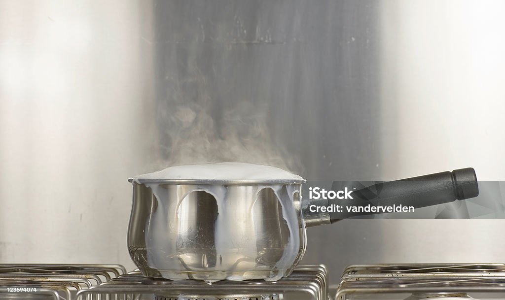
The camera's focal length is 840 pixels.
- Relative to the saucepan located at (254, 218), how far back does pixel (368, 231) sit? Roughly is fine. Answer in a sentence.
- Pixel (368, 231) is 236 mm farther back.
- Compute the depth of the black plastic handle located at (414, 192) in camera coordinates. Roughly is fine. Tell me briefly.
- About 829 mm.
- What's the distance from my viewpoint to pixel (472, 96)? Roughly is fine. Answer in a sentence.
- Pixel (472, 96) sits about 898 mm away.
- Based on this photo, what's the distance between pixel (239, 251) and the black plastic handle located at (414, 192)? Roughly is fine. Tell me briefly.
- About 239 mm apart.
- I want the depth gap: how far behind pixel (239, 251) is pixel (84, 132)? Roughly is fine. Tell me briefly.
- 276 mm, approximately.
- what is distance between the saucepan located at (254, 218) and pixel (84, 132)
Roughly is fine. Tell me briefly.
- Roughly 339 mm.
